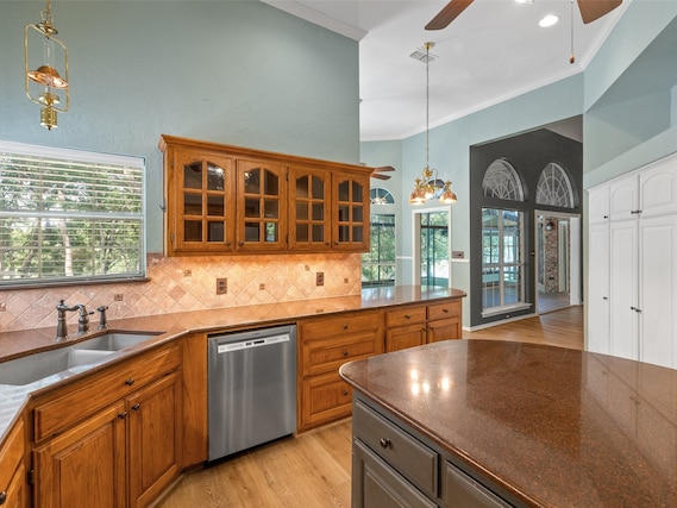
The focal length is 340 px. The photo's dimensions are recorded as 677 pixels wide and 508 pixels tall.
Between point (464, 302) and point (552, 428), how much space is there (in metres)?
4.93

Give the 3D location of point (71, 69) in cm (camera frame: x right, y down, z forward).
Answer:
(-177, -123, 236)

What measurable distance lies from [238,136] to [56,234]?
147 centimetres

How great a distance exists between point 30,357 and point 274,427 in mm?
1449

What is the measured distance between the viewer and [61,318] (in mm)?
1994

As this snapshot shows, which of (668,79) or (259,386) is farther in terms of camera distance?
(668,79)

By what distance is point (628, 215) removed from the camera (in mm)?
3065

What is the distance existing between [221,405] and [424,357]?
1.43m

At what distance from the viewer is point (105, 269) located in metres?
2.49

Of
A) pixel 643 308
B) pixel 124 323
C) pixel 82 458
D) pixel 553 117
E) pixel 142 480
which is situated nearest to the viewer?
pixel 82 458

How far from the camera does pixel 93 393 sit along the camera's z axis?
1.53 metres

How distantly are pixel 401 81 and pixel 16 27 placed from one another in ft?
12.4

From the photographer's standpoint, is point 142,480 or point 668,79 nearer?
point 142,480

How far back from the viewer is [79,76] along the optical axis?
2.37 metres

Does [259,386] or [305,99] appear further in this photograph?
[305,99]

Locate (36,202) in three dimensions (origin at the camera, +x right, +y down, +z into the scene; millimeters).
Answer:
(-1917, -326, 2264)

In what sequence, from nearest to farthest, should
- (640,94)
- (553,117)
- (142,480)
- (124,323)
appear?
1. (142,480)
2. (124,323)
3. (640,94)
4. (553,117)

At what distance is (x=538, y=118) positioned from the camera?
455 centimetres

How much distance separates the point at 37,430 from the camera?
129cm

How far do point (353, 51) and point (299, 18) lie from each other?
0.62 m

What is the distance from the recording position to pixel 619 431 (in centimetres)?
88

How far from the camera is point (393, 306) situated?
2.89m

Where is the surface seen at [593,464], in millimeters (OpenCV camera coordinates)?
(580, 479, 754)
